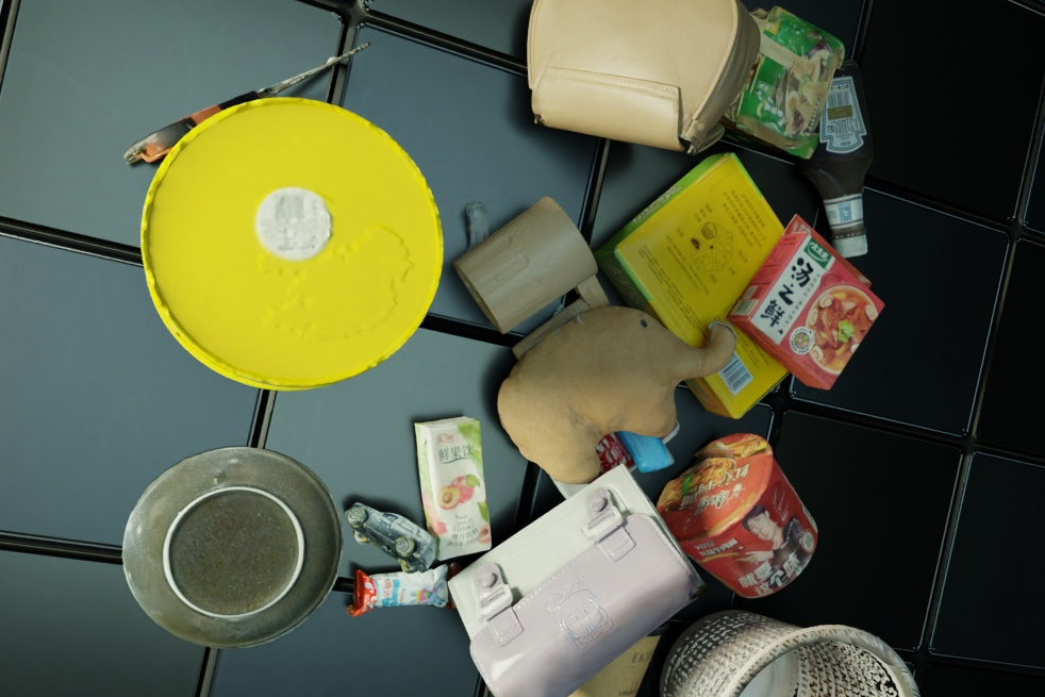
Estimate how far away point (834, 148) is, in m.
0.982
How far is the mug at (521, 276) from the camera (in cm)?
88.9
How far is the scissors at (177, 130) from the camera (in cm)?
76.9
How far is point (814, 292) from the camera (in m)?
0.903
